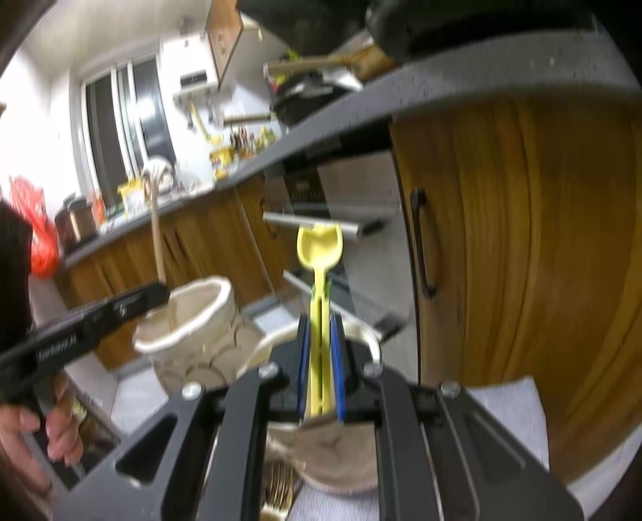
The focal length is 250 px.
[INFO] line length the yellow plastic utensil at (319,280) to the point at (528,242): 0.21 m.
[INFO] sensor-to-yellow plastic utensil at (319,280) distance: 0.14 m.
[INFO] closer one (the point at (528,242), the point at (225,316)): The point at (225,316).
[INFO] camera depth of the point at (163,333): 0.15 m.
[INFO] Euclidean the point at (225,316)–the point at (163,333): 0.07 m.
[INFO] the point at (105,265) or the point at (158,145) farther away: The point at (158,145).
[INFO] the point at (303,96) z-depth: 0.71 m.
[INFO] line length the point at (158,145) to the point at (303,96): 1.39 m.
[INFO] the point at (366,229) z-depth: 0.35 m.
